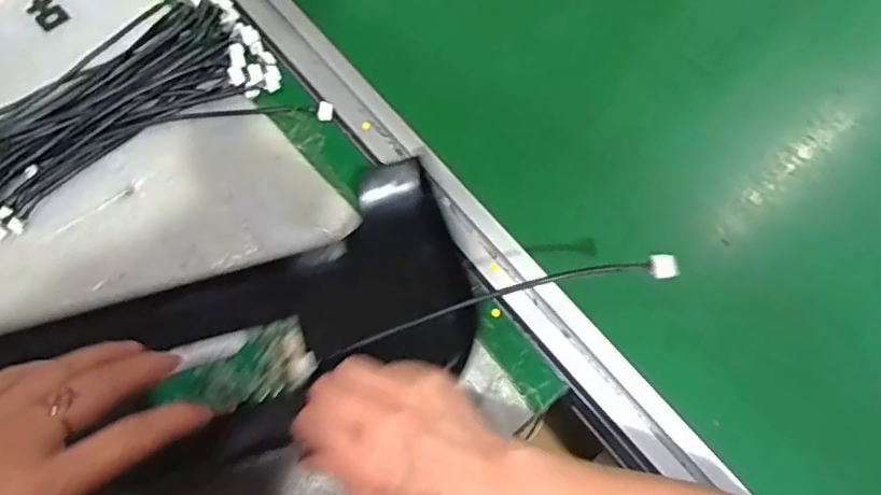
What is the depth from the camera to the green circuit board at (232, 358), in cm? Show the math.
Edges: (149, 397), (313, 353)
Real size parallel to the image plane ≈ 11.0 cm
Size in pixels = √((313 − 149)² + (397 − 353)²) = 170 px
Focal length ≈ 620 px
Distance from the camera = focal length × real size ÷ size in pixels = 620 × 11.0 ÷ 170 = 40.1 cm
